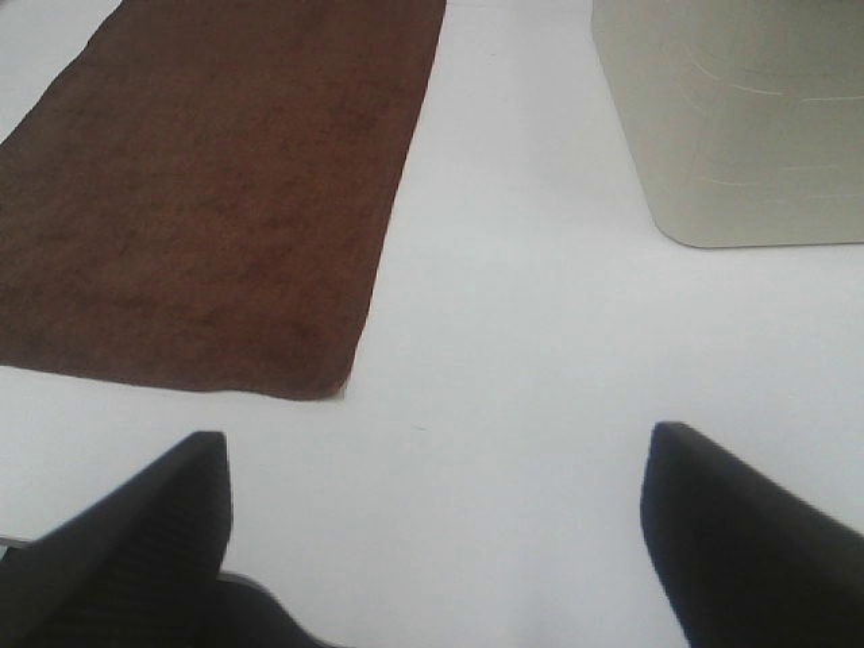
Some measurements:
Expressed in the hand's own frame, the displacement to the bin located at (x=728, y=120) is 16.9cm right, 3.1cm up and 28.2cm forward.
